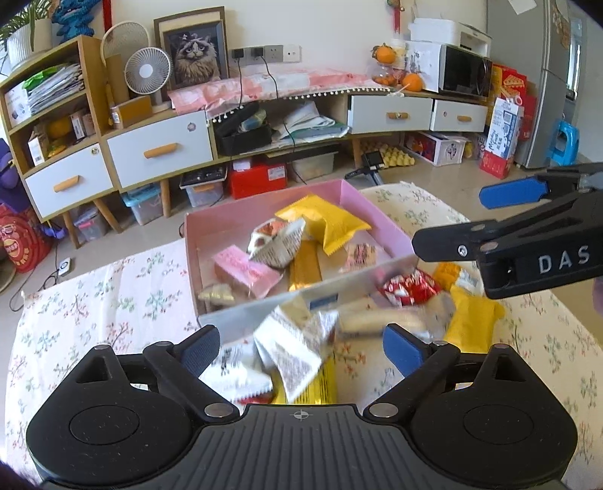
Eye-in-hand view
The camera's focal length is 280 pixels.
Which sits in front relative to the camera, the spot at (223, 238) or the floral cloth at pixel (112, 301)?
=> floral cloth at pixel (112, 301)
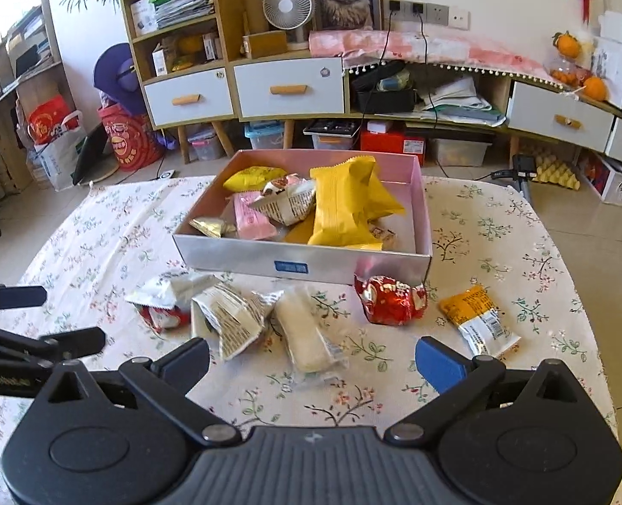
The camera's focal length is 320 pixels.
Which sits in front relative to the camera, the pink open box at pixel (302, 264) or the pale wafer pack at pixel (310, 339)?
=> pale wafer pack
